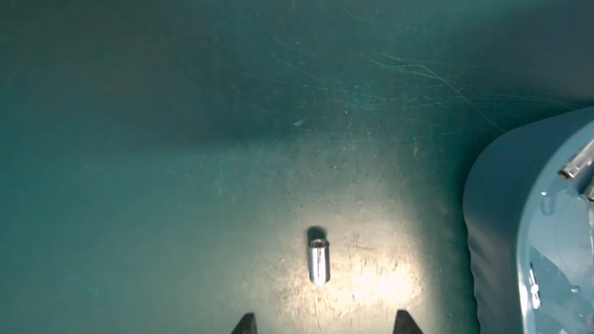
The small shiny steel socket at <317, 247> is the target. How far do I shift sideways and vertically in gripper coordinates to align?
Left: 0.6 centimeters, down: 4.1 centimeters.
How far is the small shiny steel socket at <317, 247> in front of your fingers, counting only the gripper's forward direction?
6.2 centimeters.
